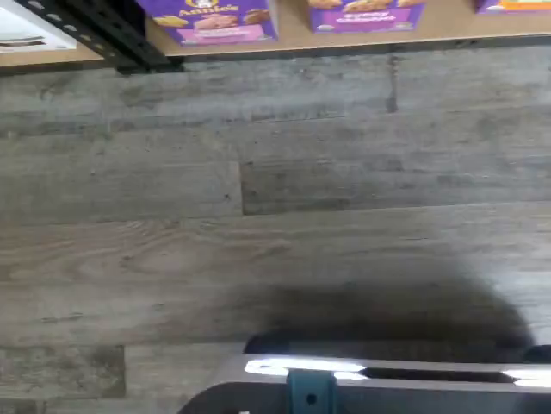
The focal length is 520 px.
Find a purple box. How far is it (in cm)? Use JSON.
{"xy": [194, 21], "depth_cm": 62.1}
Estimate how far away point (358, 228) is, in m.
0.78
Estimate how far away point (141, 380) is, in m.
0.82
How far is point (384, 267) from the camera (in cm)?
77.7
